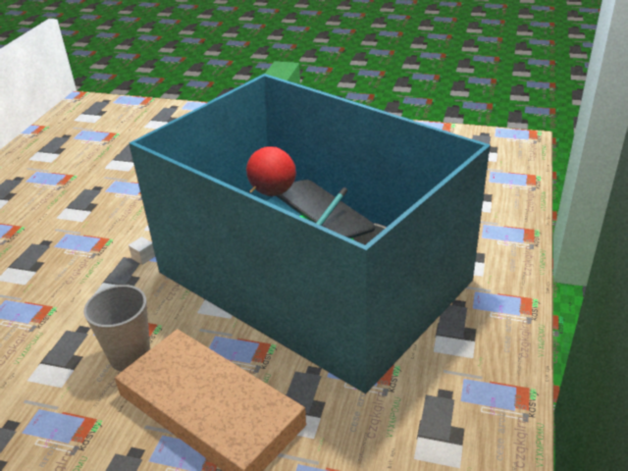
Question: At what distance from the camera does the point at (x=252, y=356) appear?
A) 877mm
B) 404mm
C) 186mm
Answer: A) 877mm

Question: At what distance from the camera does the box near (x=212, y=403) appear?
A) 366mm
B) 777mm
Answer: B) 777mm

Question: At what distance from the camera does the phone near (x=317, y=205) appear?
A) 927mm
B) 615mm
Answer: A) 927mm

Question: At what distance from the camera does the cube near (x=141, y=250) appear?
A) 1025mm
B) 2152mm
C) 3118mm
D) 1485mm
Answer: A) 1025mm

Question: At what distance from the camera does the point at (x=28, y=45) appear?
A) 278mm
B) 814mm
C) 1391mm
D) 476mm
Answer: C) 1391mm

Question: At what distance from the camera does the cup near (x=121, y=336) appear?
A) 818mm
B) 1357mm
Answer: A) 818mm

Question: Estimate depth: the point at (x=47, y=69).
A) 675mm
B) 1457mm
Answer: B) 1457mm

